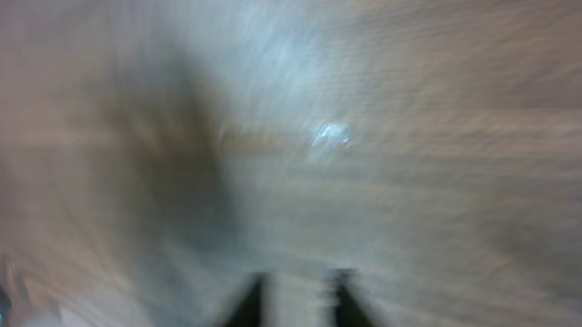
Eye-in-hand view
At what distance from the camera does pixel (x=390, y=260) appear (m)?
=> Roughly 0.160 m
Compute the depth of pixel (x=562, y=249) in camera coordinates. Use m.
=> Roughly 0.119 m
depth check: pixel (x=78, y=311) beyond pixel (x=479, y=100)?
=> Yes
depth of pixel (x=5, y=116)
Use m.
=> Roughly 0.403 m
Which object lies further away from the lens, pixel (x=391, y=97) or pixel (x=115, y=257)?
=> Pixel (x=115, y=257)
Kindly provide the distance between pixel (x=78, y=311) and pixel (x=562, y=249). Use m.
=> Roughly 0.514 m
Straight-line distance, pixel (x=479, y=100) to pixel (x=391, y=97) (m)?
=> Roughly 0.034 m
